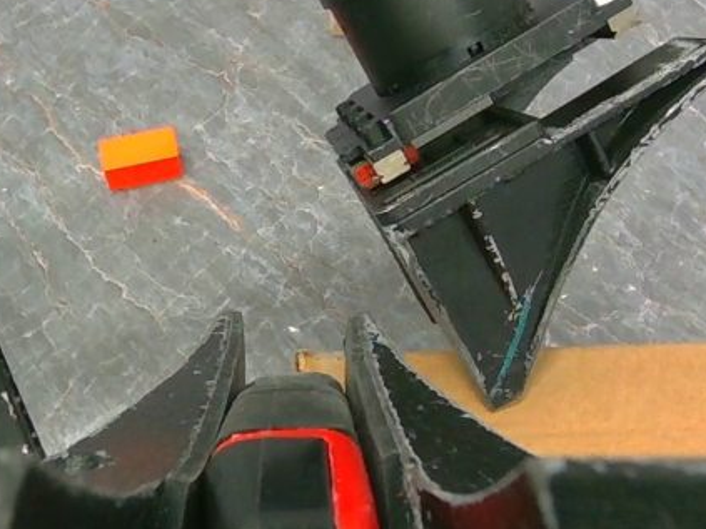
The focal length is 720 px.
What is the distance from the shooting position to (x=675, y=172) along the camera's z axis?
1.772ft

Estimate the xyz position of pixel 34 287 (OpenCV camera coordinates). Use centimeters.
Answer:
(-20.2, 1.5, 44.4)

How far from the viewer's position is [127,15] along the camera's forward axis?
55.5cm

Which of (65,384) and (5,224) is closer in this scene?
(65,384)

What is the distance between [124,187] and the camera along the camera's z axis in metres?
0.480

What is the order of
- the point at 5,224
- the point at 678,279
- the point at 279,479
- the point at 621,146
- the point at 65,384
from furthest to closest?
the point at 678,279
the point at 5,224
the point at 65,384
the point at 621,146
the point at 279,479

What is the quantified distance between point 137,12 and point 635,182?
0.401 metres

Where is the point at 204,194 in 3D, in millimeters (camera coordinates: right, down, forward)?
(-102, -48, 489)

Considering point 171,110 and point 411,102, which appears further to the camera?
point 171,110

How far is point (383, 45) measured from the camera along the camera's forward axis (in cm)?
21.9

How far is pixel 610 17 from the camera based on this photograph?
21.0 cm

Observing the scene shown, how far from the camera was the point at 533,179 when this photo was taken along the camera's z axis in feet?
0.696

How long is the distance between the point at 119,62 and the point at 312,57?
148mm

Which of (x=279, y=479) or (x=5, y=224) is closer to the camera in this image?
(x=279, y=479)

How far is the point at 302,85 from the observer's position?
1.773ft

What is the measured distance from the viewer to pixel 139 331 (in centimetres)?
43.9

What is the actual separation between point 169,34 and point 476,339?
422 mm

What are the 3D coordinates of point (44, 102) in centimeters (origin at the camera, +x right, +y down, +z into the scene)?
(-22.6, -11.8, 50.9)

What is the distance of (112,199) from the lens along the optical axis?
1.571ft

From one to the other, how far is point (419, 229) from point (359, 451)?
0.418ft

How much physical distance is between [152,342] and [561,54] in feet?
1.009

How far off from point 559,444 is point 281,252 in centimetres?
27.0

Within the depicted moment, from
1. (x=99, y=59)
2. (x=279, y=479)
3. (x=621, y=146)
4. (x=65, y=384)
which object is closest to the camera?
(x=279, y=479)
